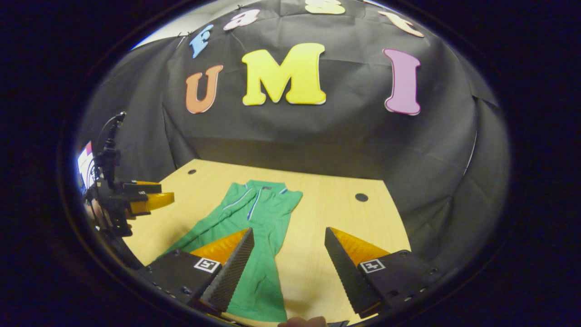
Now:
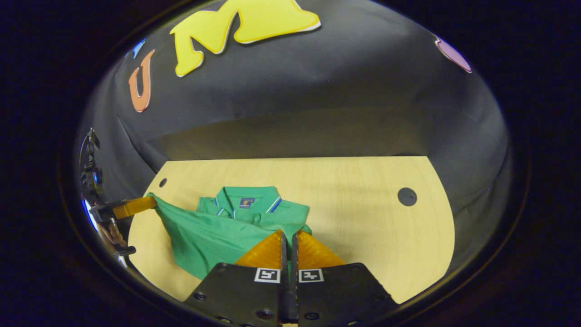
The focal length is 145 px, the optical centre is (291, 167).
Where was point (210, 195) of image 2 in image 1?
[240, 183]
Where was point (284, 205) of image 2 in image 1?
[289, 191]
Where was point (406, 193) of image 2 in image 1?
[361, 196]
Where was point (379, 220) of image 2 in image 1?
[342, 203]
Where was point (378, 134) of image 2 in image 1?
[346, 160]
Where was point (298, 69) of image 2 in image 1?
[311, 124]
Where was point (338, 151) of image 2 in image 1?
[323, 170]
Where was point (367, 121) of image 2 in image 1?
[339, 152]
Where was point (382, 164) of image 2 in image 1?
[349, 180]
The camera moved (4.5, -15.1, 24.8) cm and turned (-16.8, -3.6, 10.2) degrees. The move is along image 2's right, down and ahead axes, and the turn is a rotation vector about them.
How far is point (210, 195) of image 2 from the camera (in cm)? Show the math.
In image 1: (240, 183)
Lens distortion: too large to triangulate
Depth: about 35.3 cm
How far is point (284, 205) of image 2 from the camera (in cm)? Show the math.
In image 1: (289, 191)
Lens distortion: too large to triangulate
Depth: about 29.8 cm
